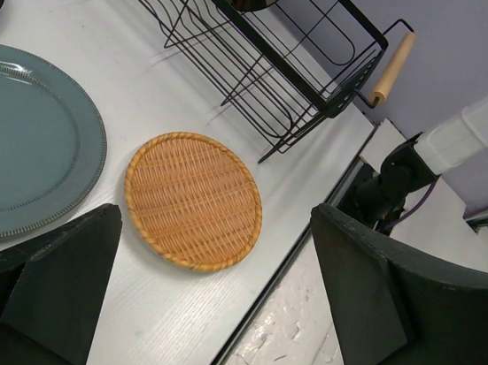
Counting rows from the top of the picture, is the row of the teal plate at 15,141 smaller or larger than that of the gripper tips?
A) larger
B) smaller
B
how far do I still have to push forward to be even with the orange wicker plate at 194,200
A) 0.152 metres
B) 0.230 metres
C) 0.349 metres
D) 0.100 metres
A
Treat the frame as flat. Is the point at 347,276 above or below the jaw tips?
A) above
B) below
B
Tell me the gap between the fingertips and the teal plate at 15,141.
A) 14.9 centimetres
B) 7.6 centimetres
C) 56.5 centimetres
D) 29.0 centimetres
D
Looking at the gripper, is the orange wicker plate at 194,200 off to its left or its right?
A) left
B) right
A
